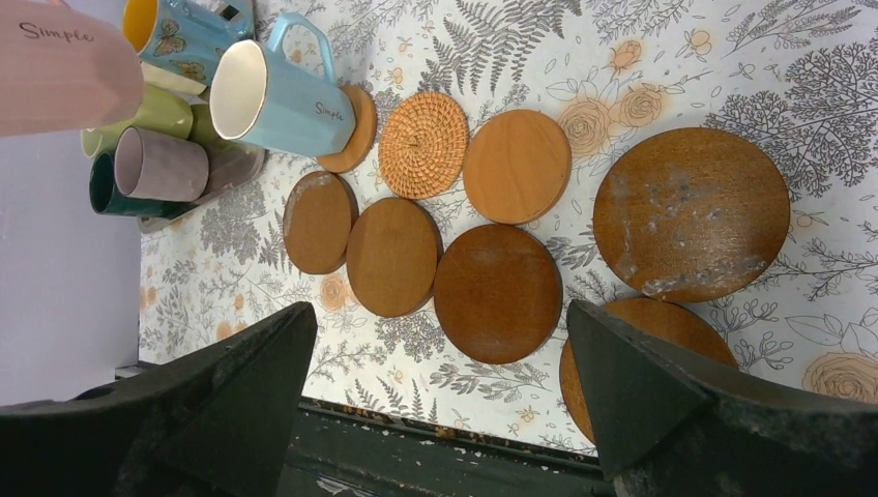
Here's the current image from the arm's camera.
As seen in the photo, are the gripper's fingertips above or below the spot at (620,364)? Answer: above
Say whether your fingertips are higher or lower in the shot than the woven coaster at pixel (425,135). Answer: lower
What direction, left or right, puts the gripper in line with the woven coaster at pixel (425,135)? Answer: left
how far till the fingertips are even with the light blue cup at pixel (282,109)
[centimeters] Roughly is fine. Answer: 24
